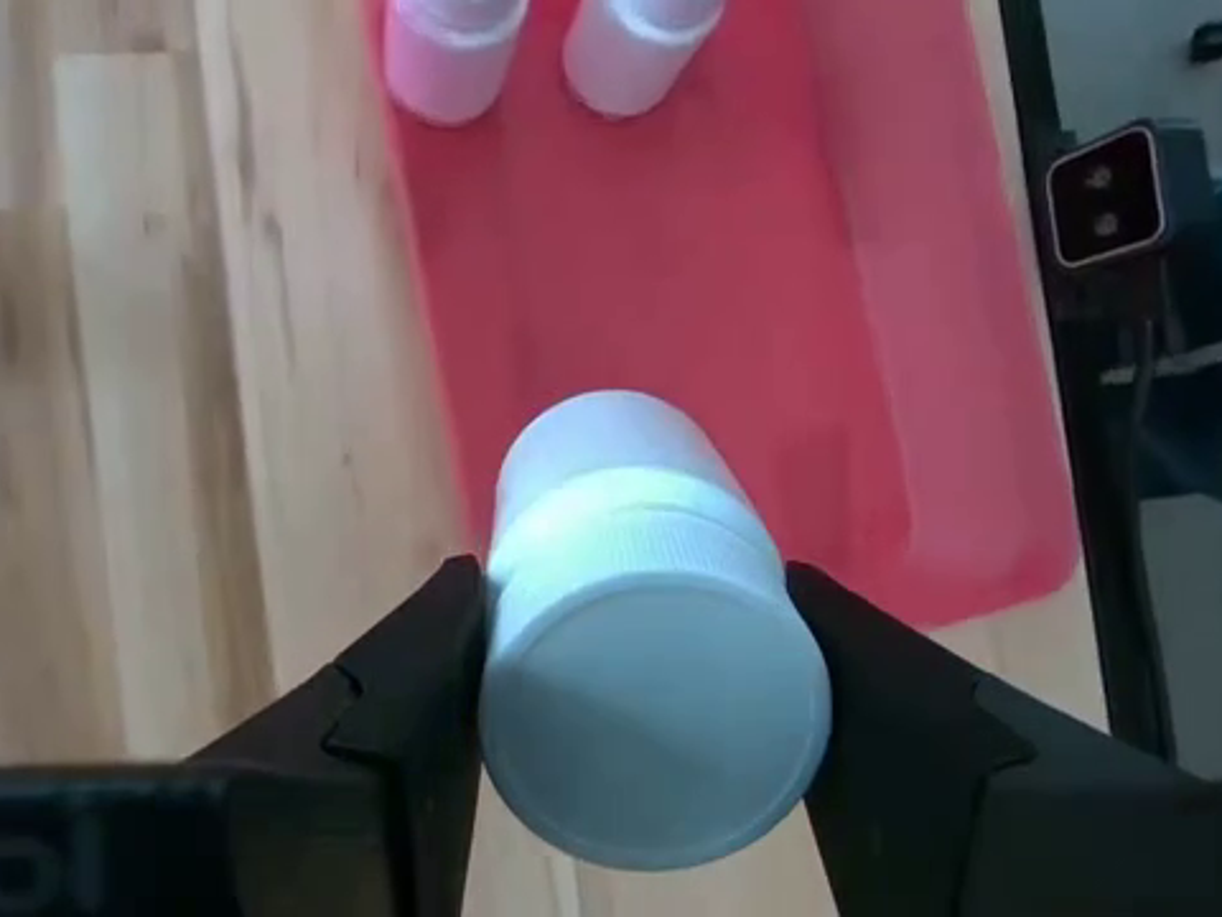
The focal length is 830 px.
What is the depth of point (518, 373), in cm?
28.4
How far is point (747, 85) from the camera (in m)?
0.311
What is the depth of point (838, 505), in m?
0.310
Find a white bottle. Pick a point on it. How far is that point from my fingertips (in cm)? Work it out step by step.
Where the fingertips would meet: at (644, 610), depth ≈ 11.0 cm
White bottle: at (632, 39), depth ≈ 25.3 cm
Forward = object depth - fingertip depth = 25.3 - 11.0 = 14.3 cm
Right of the fingertips ≈ 1.0 cm
Down from the fingertips ≈ -15.1 cm
Straight-line distance = √(forward² + right² + down²) = √(14.3² + 1.0² + (-15.1)²) = 20.8 cm
